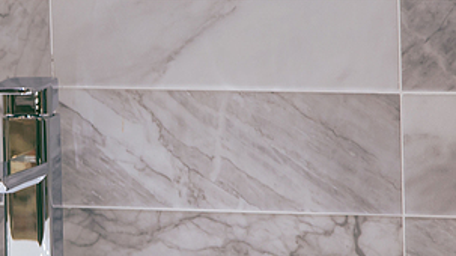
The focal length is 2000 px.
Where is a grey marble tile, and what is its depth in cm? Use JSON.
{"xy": [224, 44], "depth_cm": 171.2}
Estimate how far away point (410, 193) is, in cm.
170.0
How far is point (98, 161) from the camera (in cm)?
175.6
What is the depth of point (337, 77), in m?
1.696
